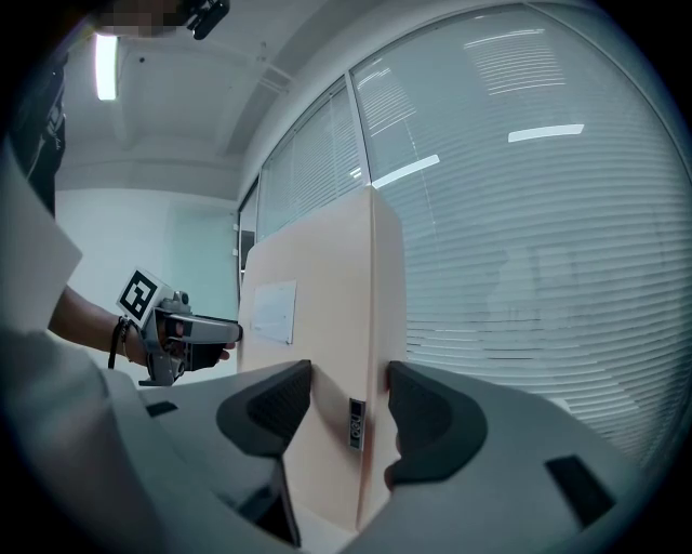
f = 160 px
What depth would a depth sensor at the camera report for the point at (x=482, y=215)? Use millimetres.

290 mm

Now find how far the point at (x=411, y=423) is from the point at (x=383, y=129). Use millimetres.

718 mm

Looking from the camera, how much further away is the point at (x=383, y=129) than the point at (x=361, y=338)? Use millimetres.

357 mm

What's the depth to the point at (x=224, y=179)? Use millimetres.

1864 mm

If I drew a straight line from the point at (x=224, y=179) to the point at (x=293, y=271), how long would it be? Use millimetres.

2894 mm

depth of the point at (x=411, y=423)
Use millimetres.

65 mm

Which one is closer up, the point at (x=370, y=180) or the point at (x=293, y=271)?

the point at (x=293, y=271)

